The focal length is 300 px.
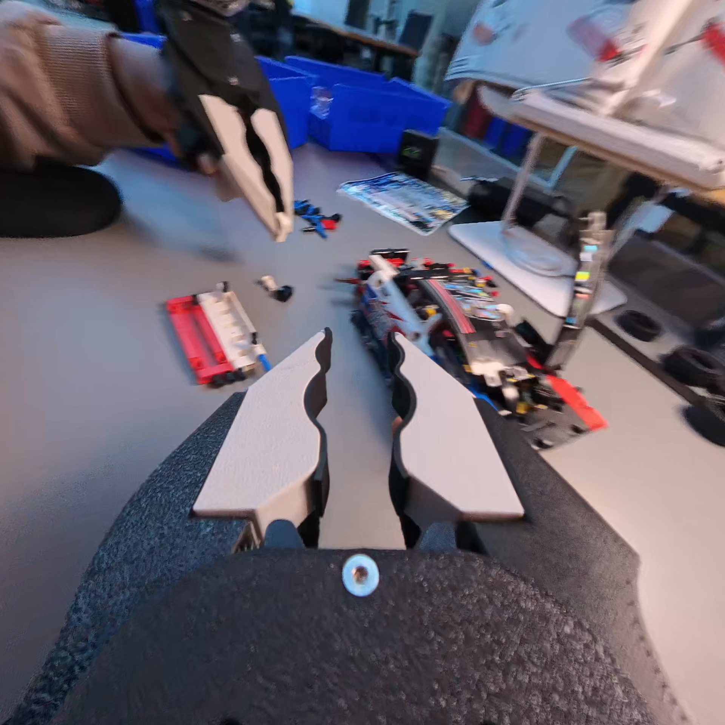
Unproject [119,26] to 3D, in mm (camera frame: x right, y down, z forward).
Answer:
(-1650, -2284, 2066)

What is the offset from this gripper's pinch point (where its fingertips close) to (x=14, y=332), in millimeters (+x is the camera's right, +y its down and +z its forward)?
(-238, -6, 55)

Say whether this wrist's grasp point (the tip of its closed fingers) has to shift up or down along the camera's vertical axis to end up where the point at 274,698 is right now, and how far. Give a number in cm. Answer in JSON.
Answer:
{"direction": "down", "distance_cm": 5.7}

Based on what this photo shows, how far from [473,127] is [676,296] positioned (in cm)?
368.2

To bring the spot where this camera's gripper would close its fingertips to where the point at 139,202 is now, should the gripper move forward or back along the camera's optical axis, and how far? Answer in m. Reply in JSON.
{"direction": "forward", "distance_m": 0.191}

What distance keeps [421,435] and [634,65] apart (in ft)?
1.363

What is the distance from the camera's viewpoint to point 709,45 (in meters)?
0.254

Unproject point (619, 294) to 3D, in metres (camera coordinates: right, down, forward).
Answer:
(0.360, -0.095, 0.425)

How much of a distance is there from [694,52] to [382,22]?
21.637 feet

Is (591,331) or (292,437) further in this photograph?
(591,331)

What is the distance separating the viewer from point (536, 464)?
0.073 m

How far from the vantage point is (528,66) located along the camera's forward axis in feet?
1.052

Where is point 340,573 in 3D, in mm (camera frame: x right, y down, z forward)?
(-4, 35, 50)

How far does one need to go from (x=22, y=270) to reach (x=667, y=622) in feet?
1.647

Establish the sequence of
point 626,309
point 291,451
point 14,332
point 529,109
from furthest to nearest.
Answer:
1. point 626,309
2. point 529,109
3. point 14,332
4. point 291,451

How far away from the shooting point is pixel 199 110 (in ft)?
0.720

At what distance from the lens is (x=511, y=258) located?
0.430 metres

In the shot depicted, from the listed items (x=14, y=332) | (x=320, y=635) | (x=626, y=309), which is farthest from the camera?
(x=626, y=309)

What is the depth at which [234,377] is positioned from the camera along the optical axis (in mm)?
215

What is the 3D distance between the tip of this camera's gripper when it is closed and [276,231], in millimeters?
165

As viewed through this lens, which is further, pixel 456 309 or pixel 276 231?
pixel 276 231

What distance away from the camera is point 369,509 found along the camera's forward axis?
17.8 cm

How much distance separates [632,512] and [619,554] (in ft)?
0.127

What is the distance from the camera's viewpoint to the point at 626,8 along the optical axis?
0.875ft

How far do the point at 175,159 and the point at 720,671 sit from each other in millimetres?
683

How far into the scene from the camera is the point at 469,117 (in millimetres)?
4329

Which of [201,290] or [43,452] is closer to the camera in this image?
[43,452]
